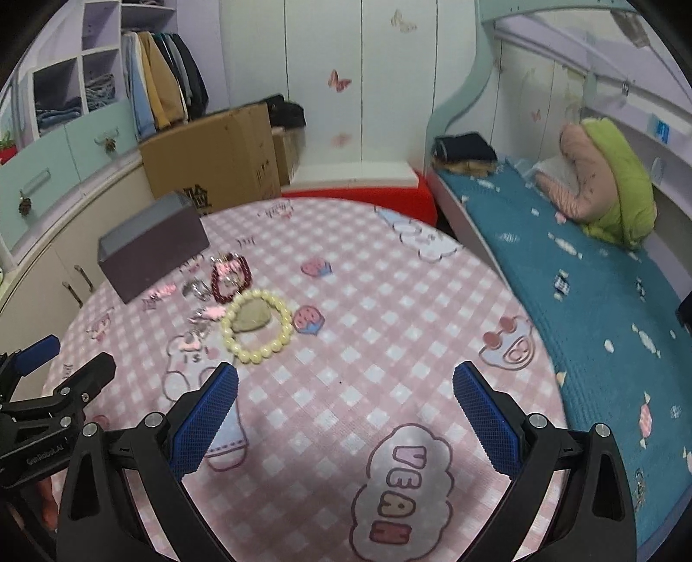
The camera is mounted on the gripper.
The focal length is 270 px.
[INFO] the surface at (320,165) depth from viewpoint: 55.8 in
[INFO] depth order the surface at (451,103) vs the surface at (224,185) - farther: The surface at (451,103)
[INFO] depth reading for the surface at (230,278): 10.5 in
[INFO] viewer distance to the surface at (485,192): 41.0 in
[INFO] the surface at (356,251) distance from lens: 11.5 in
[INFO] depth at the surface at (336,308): 9.2 in
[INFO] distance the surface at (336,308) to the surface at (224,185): 31.8 in
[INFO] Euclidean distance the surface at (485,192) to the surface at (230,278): 45.6 in
